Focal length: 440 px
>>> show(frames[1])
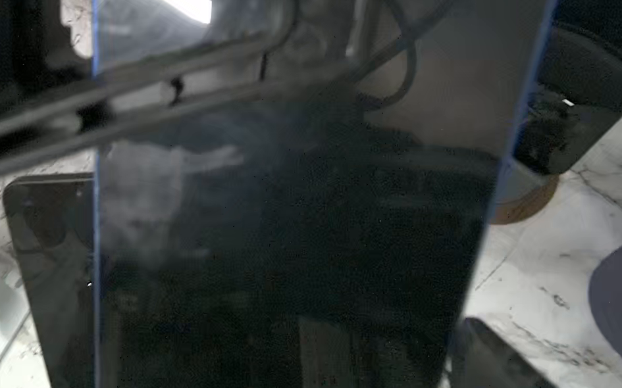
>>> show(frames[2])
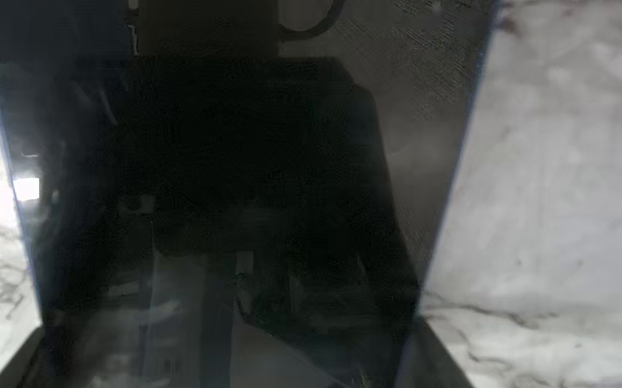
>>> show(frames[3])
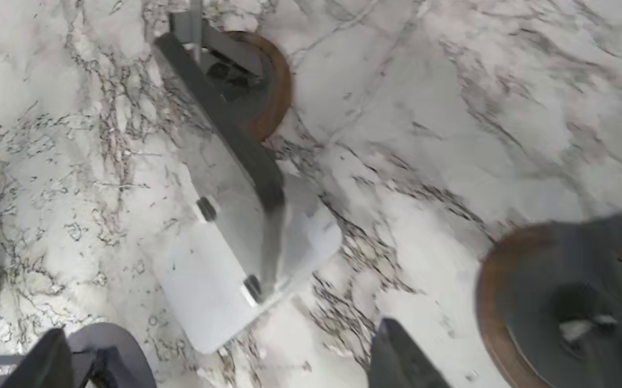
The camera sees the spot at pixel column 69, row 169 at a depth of 31.0 cm.
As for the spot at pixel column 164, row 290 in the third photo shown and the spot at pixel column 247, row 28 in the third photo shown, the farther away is the spot at pixel column 247, row 28 in the third photo shown.
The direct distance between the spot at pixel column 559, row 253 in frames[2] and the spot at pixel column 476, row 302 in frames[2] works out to 1.8 cm.
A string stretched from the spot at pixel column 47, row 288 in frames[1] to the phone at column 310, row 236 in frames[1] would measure 19.7 cm.
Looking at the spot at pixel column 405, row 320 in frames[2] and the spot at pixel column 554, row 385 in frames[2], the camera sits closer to the spot at pixel column 405, row 320 in frames[2].
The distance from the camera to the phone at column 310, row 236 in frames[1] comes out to 8.3 cm.
